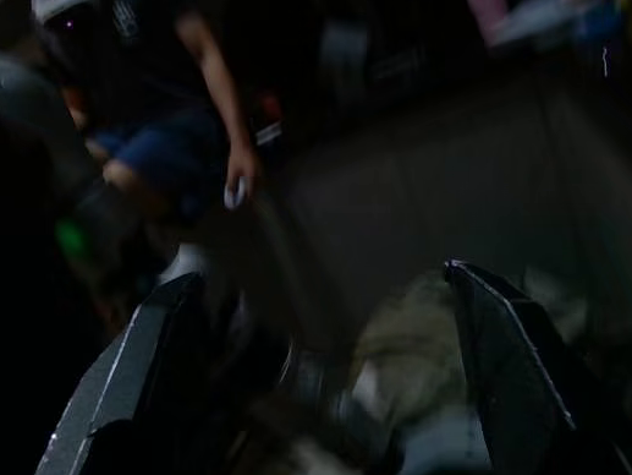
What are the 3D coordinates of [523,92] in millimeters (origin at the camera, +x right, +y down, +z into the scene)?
(392, -275, 941)

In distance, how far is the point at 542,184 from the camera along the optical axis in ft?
3.186

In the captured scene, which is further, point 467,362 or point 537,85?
point 537,85

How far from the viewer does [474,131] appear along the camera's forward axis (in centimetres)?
98.6

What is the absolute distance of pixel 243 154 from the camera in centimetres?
103.0

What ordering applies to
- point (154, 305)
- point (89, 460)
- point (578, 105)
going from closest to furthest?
point (89, 460) < point (154, 305) < point (578, 105)

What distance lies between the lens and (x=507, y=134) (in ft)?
3.174

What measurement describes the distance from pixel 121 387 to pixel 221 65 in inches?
41.99

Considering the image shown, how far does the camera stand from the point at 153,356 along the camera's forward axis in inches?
3.10

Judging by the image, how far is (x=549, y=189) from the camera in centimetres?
96.7

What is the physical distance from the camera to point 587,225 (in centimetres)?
90.6

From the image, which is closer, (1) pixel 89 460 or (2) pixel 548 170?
(1) pixel 89 460

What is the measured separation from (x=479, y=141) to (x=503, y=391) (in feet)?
3.173

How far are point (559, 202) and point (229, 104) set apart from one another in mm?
686

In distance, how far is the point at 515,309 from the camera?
3.51 inches

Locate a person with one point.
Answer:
(130, 69)

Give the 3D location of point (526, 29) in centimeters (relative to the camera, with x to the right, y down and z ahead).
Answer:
(38.7, -38.3, 91.2)
